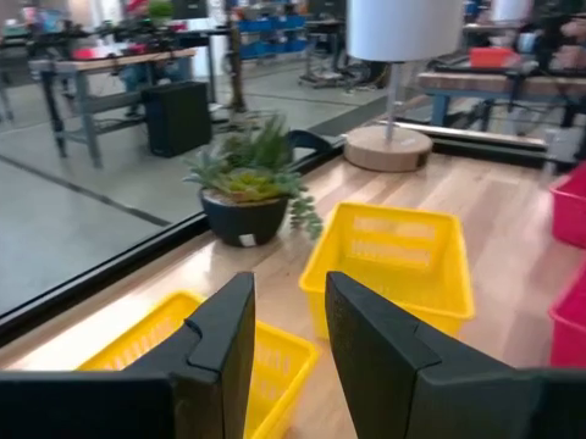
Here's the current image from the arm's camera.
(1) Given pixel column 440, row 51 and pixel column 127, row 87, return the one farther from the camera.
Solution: It's pixel column 127, row 87.
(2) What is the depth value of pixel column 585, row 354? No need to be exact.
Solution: About 0.25m.
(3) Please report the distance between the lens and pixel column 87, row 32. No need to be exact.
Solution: I'd say 2.81m.
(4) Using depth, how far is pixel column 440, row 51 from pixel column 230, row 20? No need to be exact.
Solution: Somewhere around 3.57m.
